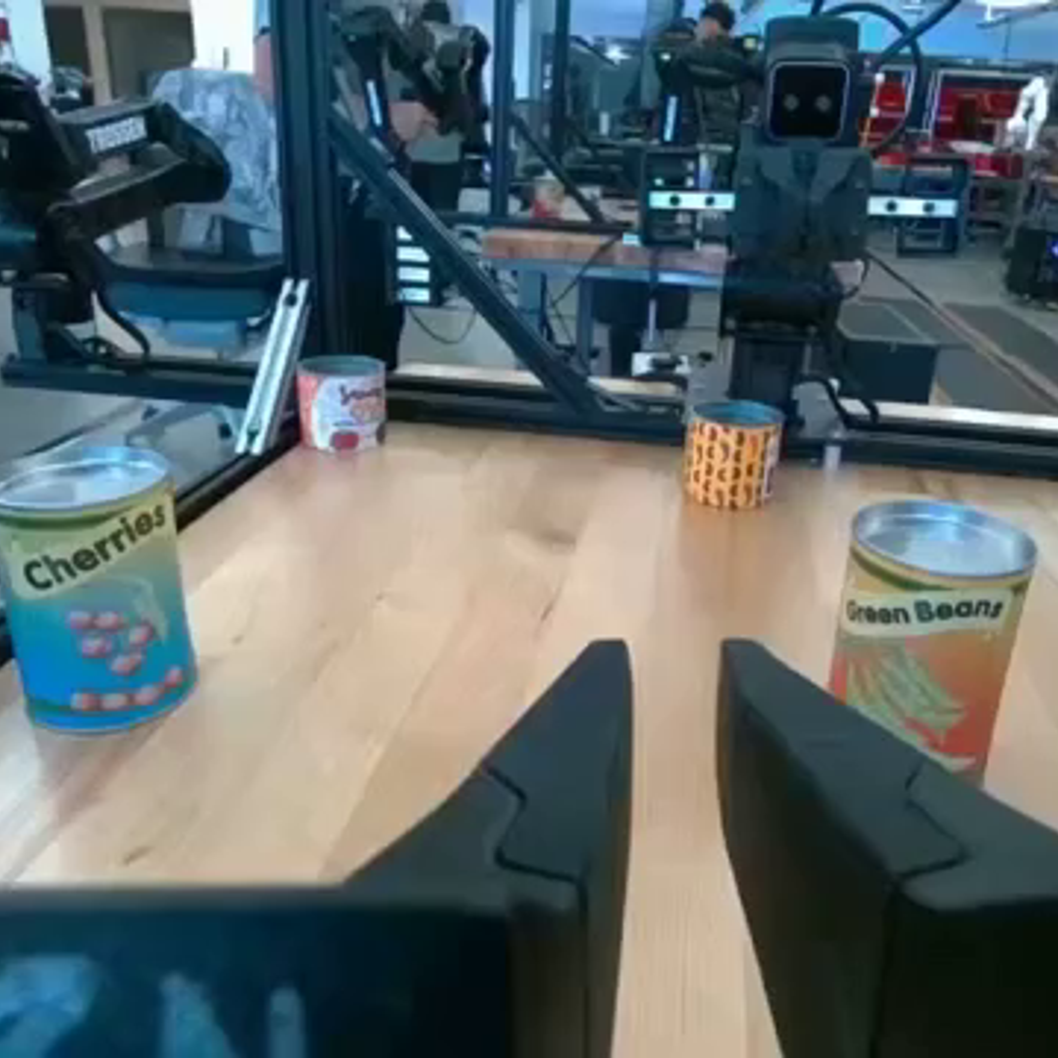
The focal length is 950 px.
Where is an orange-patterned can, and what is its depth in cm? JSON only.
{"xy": [733, 436], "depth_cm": 62.3}
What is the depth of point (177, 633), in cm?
39.8
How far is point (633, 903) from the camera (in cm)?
31.1
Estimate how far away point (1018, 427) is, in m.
0.782
